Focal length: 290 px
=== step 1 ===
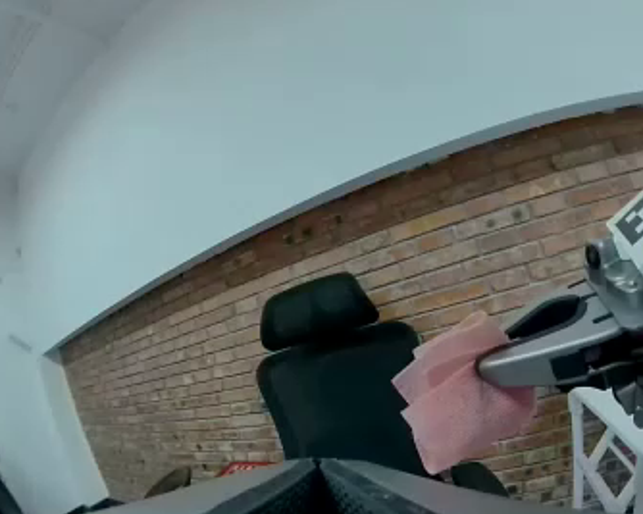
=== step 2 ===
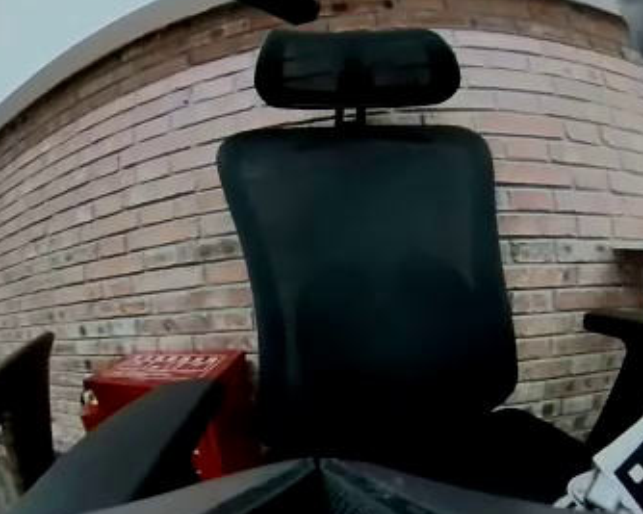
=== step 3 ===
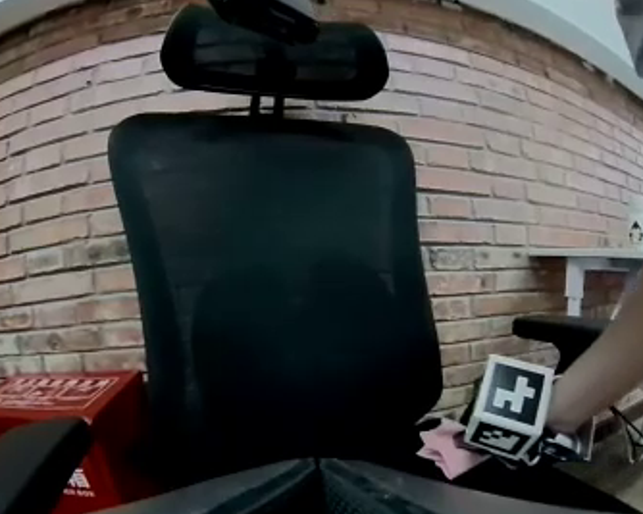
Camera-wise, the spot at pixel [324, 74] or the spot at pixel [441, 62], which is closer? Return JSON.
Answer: {"estimate": "spot at pixel [324, 74]"}
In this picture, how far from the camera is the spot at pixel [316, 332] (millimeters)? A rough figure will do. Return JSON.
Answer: {"estimate_mm": 454}
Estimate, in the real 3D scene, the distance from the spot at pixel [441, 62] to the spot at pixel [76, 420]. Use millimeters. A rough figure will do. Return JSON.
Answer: {"estimate_mm": 1070}
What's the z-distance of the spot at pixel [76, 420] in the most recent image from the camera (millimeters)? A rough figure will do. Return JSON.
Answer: {"estimate_mm": 163}
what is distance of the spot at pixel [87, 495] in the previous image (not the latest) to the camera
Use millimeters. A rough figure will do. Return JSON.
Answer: {"estimate_mm": 100}
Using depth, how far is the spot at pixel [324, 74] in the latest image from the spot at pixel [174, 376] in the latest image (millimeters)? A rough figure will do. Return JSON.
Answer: {"estimate_mm": 573}
